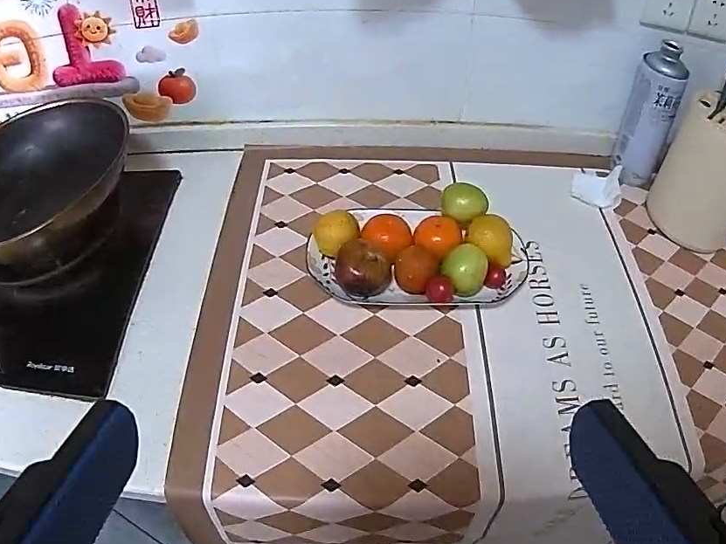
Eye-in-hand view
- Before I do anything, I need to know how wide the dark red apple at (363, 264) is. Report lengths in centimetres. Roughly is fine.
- Just about 7 centimetres.
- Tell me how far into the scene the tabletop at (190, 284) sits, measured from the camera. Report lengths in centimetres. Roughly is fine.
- The camera is 65 centimetres from the tabletop at (190, 284).
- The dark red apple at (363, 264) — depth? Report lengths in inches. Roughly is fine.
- Roughly 23 inches from the viewpoint.
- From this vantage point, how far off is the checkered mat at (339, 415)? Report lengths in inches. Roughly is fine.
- I'd estimate 21 inches.
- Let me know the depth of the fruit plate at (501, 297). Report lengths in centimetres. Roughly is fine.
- I'd say 60 centimetres.
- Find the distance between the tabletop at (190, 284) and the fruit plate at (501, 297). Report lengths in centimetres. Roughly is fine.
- About 38 centimetres, straight-line.
